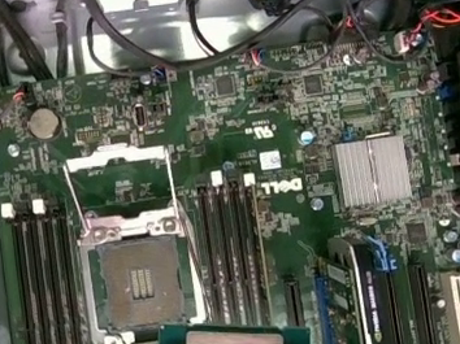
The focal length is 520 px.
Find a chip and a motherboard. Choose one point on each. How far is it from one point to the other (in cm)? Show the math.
Chip: pixel (140, 270), depth ≈ 33.7 cm
Motherboard: pixel (238, 192), depth ≈ 33.4 cm
Difference in the image plane ≈ 8.1 cm
Depth difference = 33.7 - 33.4 = 0.3 cm
Distance = √(difference in the image plane² + depth difference²) = √(8.1² + 0.3²) = 8.1 cm
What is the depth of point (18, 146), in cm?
34.6
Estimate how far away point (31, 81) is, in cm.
36.3
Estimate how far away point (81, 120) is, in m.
0.346
